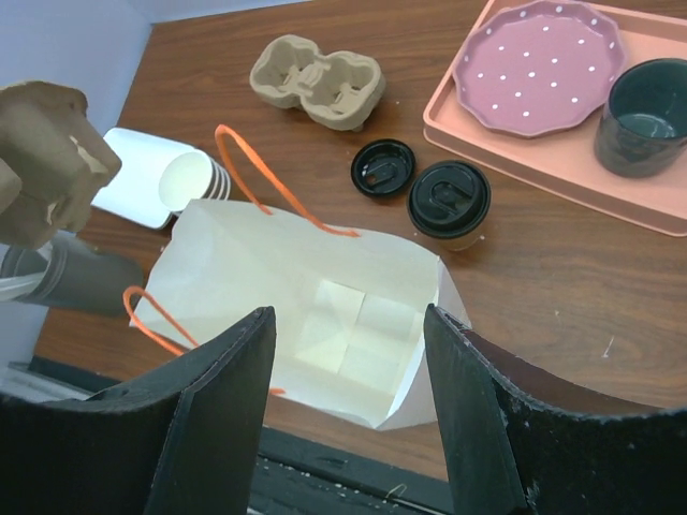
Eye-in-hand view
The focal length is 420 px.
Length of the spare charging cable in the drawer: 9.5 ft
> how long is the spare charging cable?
9.5 ft
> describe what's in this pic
A gripper's view of a wooden table with an open white paper bag, cups, a black lid, cardboard cup carriers and a pink tray holding a polka-dot plate.
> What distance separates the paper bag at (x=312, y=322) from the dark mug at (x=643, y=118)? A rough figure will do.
45 centimetres
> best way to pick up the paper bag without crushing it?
lift it gently by its handles
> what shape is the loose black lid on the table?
round, like a disc
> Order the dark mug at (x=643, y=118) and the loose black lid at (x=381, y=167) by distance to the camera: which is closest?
the dark mug
